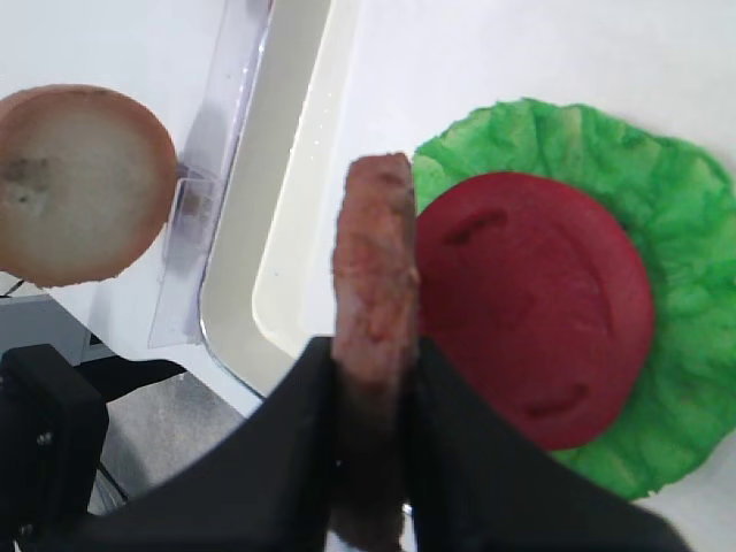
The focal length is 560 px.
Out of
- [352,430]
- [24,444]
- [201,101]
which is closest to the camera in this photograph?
[352,430]

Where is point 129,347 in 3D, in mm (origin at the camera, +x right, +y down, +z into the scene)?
(-149, 55, 349)

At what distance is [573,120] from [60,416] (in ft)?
1.195

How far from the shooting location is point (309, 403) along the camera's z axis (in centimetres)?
8.9

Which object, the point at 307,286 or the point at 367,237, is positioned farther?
the point at 307,286

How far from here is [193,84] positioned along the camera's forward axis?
0.301m

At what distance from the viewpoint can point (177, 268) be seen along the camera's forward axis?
279mm

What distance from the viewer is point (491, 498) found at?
6.2cm

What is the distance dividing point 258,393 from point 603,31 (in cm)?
19.2

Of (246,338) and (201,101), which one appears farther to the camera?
(201,101)

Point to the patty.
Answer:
(376, 277)

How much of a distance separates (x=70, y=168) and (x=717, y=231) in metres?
0.245

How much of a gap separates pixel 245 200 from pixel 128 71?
14.3 centimetres

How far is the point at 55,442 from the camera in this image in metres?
0.372

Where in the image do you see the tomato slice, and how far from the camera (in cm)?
(531, 308), 16.4 cm

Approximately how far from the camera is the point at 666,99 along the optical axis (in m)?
0.170

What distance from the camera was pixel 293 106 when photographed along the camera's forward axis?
251 millimetres

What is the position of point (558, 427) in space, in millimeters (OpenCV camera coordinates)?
(54, 48, 162)

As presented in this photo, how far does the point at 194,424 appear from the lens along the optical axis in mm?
1903
